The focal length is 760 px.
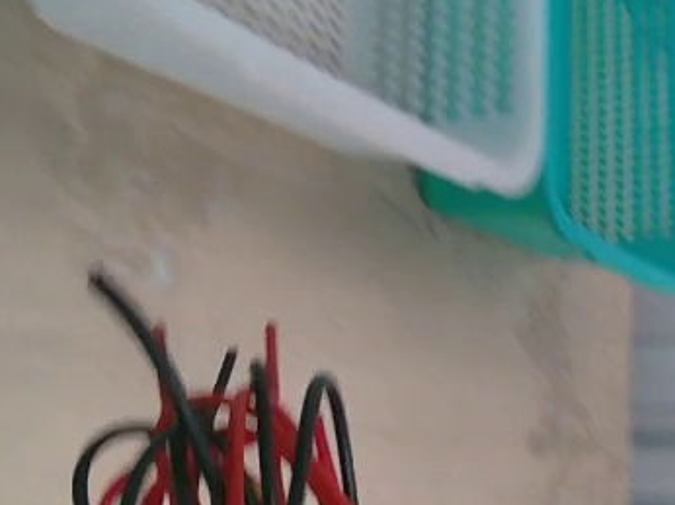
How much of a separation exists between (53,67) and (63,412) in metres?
0.135

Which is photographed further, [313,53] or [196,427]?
[313,53]

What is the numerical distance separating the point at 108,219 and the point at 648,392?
66.6 cm

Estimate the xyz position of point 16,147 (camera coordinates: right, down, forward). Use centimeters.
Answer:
(-12.0, -3.9, 29.3)

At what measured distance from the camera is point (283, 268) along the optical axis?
1.291 ft

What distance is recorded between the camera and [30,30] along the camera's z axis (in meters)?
0.303

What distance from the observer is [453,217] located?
0.502m

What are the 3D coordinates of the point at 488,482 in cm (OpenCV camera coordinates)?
(10.8, 16.4, 52.5)

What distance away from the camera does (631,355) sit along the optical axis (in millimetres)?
756

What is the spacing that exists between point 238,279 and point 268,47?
14.4 cm

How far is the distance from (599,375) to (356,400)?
13.98 inches

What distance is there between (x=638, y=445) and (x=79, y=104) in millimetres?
695

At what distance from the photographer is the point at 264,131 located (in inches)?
15.49

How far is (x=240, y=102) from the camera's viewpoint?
14.58 inches

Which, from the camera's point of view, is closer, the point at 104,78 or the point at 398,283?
the point at 104,78

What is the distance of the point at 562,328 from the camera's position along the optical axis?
25.18 inches

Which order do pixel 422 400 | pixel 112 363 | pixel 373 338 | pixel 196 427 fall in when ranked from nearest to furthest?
1. pixel 196 427
2. pixel 112 363
3. pixel 373 338
4. pixel 422 400

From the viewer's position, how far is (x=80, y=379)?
300mm

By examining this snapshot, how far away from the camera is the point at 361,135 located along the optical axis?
290 mm

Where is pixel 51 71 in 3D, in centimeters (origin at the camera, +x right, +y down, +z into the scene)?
(-11.2, -7.0, 30.8)

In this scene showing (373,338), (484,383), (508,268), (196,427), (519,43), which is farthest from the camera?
(508,268)

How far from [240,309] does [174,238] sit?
0.049 meters
